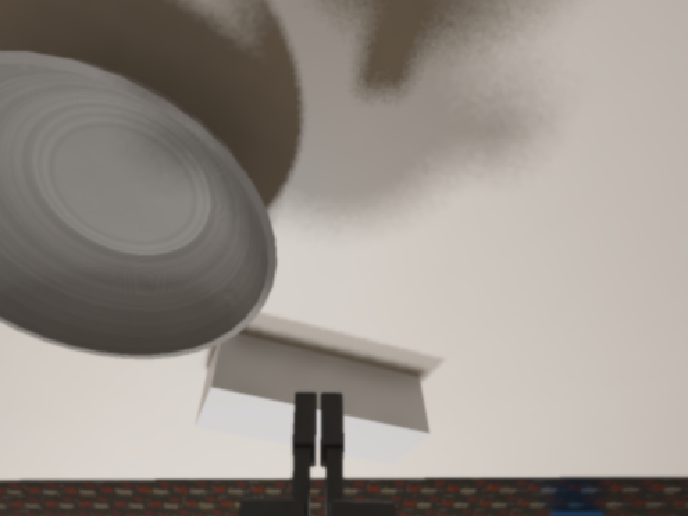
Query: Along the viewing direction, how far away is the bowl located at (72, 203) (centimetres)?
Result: 17.3
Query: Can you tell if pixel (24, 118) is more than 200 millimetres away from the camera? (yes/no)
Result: No.
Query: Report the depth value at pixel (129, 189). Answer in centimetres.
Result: 17.0
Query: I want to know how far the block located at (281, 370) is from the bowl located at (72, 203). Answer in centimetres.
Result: 12.8
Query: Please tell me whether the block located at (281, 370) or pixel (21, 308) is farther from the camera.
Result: block located at (281, 370)
